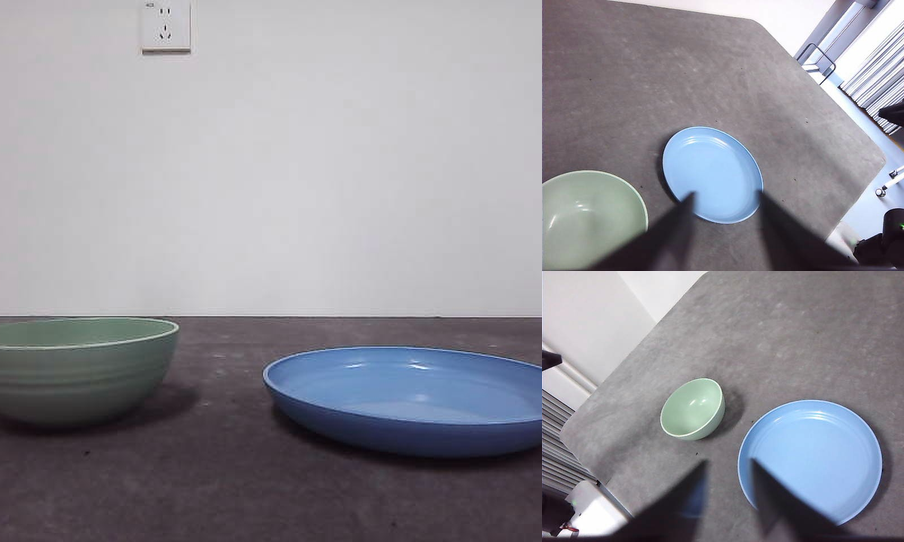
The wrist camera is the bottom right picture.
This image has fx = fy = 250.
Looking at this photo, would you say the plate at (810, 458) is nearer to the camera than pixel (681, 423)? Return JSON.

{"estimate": true}

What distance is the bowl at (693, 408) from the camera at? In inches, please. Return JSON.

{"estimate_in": 22}

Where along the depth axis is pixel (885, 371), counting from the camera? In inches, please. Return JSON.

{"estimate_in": 16}

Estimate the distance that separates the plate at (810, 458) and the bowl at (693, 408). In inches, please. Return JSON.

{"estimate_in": 11}

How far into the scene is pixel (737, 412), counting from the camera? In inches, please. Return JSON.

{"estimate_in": 20}

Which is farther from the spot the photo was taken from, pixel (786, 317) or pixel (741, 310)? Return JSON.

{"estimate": "pixel (741, 310)"}

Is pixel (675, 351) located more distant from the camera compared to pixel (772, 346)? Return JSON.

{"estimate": true}

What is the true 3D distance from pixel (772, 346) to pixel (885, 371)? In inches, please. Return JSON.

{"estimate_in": 9}

